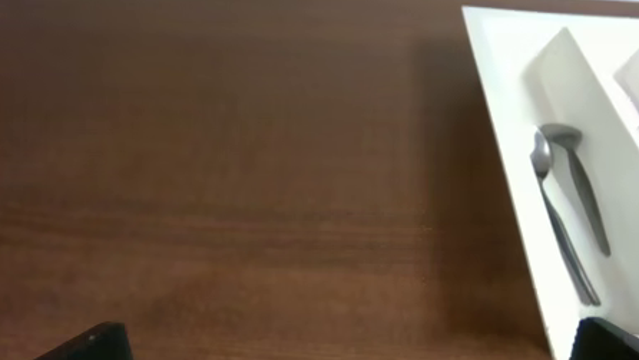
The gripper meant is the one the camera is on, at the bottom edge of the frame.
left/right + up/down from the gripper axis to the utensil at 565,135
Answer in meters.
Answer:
0.162 m to the right and 0.055 m down
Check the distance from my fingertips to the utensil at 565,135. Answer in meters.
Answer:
0.319 m
